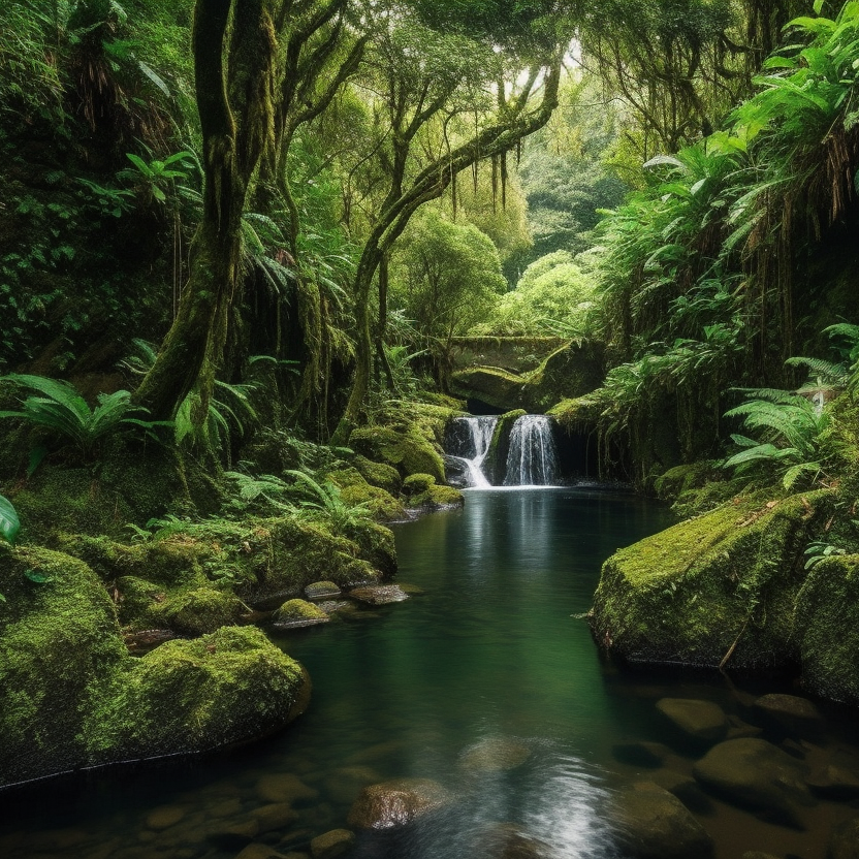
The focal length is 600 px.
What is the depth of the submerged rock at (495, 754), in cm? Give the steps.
Edges: (461, 754), (530, 754)
Physical size ≈ 33.5 cm
Size in the image = 530 - 461 = 69 px
Distance from the camera = focal length · physical size / size in the image = 600 · 33.5 / 69 = 291.3 cm
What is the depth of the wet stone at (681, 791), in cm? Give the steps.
Edges: (657, 769), (711, 811)
Physical size ≈ 29.7 cm
Size in the image = √((711 - 657)² + (811 - 769)²) = 68 px
Distance from the camera = focal length · physical size / size in the image = 600 · 29.7 / 68 = 262.1 cm
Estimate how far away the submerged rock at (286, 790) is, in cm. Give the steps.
Edges: (255, 788), (317, 790)
Physical size ≈ 26.7 cm
Size in the image = √((317 - 255)² + (790 - 788)²) = 62 px
Distance from the camera = focal length · physical size / size in the image = 600 · 26.7 / 62 = 258.4 cm
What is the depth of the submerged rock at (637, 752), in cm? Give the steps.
Edges: (612, 749), (668, 755)
Physical size ≈ 26.9 cm
Size in the image = √((668 - 612)² + (755 - 749)²) = 56 px
Distance from the camera = focal length · physical size / size in the image = 600 · 26.9 / 56 = 288.2 cm
